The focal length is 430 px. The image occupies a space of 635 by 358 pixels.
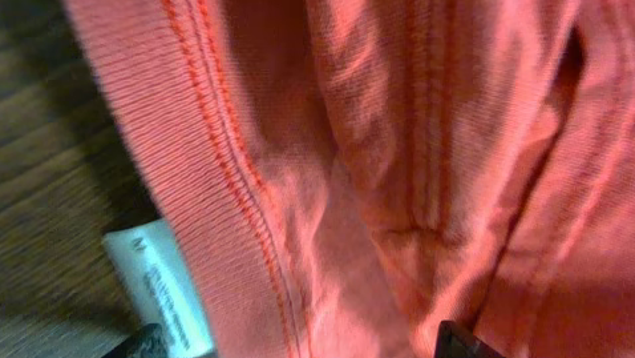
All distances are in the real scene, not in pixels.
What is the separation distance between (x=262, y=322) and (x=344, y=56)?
62 millimetres

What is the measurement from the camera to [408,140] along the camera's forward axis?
86 millimetres

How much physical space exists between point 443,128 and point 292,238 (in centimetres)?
4.2

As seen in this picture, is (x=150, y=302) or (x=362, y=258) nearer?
(x=150, y=302)

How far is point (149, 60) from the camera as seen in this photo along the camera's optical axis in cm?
7.8

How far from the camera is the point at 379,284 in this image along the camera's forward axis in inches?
4.70

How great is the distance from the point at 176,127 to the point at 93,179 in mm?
23

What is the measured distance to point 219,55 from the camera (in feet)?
0.280

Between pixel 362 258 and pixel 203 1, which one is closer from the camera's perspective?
pixel 203 1

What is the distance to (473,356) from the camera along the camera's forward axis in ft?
0.248

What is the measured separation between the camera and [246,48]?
0.292ft

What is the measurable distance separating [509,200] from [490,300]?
0.100ft

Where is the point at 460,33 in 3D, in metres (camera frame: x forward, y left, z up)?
(0.077, -0.025, 0.025)

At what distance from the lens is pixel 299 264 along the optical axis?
0.103 metres

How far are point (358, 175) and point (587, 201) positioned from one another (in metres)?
0.065

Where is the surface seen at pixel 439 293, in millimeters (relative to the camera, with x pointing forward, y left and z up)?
(102, -29, -27)

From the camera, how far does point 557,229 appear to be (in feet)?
0.384

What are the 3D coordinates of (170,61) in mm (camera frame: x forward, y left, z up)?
(80, 27, 22)

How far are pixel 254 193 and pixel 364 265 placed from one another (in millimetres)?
41

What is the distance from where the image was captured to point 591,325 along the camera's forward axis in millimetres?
115
